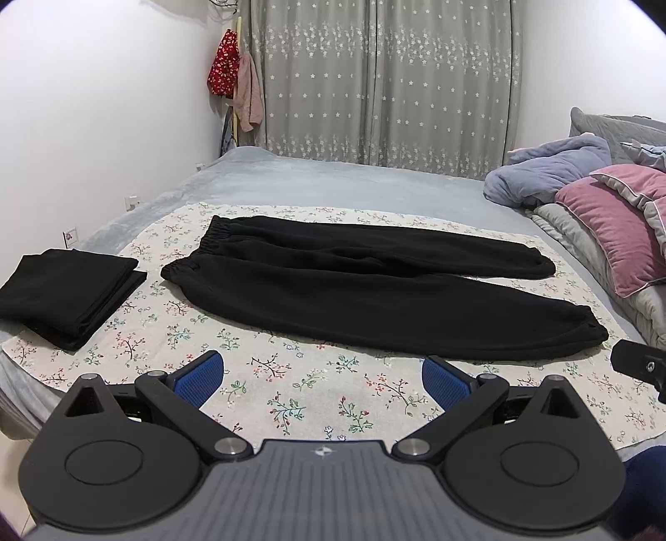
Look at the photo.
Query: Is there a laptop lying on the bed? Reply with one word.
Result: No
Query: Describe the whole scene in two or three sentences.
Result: A pair of black pants is laid out on a floral cloth spread over a bed, with a folded black item to the left. Pink and grey pillows and bedding are piled on the right, and a grey patterned curtain hangs at the back. Two dark gripper fingers with blue pads reach in from the bottom of the view.
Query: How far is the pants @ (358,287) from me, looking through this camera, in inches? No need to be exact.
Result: 20
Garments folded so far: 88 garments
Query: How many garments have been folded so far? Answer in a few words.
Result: 88 garments
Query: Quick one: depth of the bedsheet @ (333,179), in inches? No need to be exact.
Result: 48
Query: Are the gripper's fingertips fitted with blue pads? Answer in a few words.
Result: Yes, both have blue pads.
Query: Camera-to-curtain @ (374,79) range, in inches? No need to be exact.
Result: 79
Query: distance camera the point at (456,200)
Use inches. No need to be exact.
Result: 42
